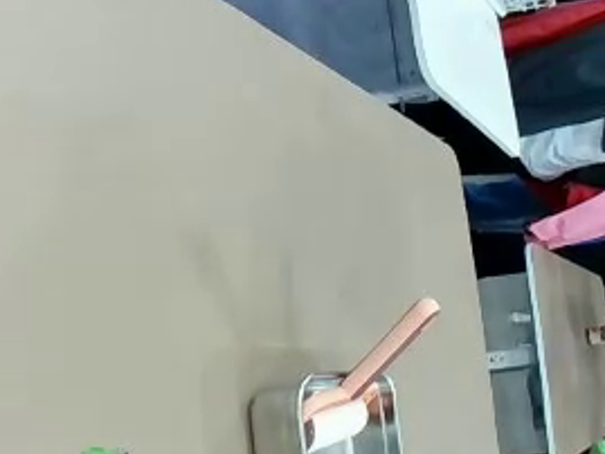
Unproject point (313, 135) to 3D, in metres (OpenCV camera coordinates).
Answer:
(0.011, -0.094, 0.844)

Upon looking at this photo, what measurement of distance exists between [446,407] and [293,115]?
1.476 feet

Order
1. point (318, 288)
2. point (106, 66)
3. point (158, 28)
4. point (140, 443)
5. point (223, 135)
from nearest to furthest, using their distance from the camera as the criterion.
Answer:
point (140, 443), point (106, 66), point (158, 28), point (223, 135), point (318, 288)

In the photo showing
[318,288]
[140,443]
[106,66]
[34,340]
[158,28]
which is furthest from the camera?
[318,288]

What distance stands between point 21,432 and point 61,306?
8.6 cm

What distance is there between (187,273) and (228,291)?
0.05 meters

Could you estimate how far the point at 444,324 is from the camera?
3.531 feet

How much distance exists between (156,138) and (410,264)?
480 millimetres

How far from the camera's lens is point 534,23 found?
198.0 centimetres

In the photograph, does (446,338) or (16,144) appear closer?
(16,144)

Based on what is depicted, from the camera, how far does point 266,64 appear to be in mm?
785

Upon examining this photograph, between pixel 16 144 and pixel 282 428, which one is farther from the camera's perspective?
pixel 282 428

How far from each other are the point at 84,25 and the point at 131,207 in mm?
136

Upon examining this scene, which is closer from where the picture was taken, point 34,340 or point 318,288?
point 34,340

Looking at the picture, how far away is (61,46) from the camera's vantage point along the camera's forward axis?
53.9cm

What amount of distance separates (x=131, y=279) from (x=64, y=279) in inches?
2.54

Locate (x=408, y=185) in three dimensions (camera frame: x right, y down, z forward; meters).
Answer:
(0.137, -0.054, 1.054)

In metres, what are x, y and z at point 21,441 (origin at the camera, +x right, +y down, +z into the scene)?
(-0.163, 0.123, 0.443)

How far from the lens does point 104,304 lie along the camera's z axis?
530 mm

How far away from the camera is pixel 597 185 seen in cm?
210.2

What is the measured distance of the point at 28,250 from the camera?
479mm

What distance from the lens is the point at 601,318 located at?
9.251 ft

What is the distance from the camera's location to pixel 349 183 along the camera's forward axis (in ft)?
2.97
